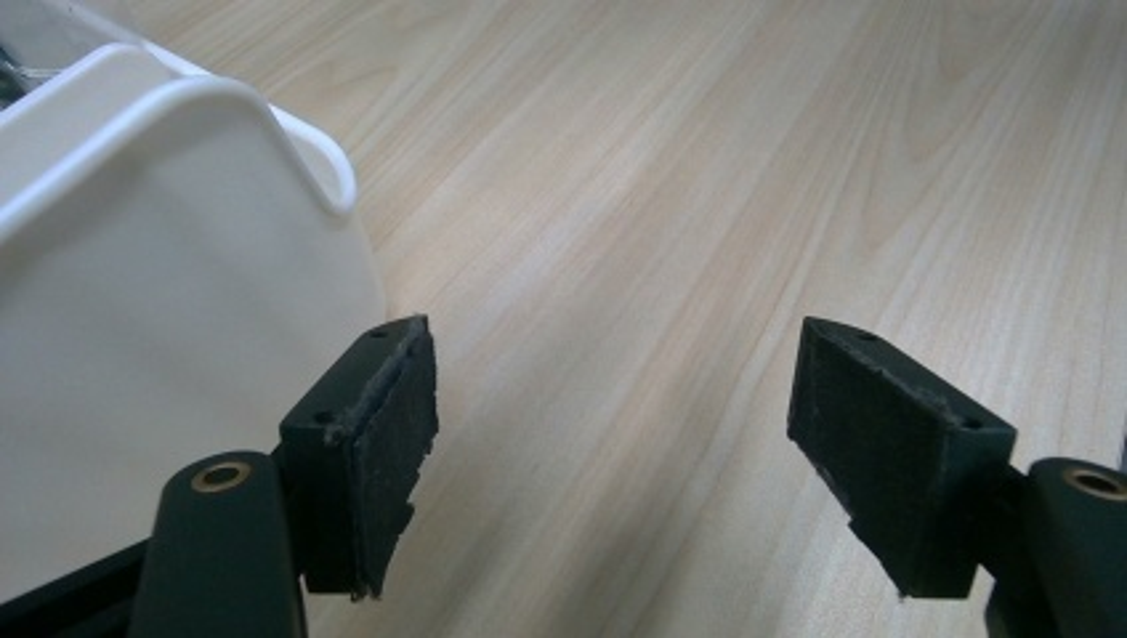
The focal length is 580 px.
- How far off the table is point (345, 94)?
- It's 0.000m up.
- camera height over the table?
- The camera is at 0.137m.
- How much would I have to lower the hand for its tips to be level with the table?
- The tips are 0.034m up.
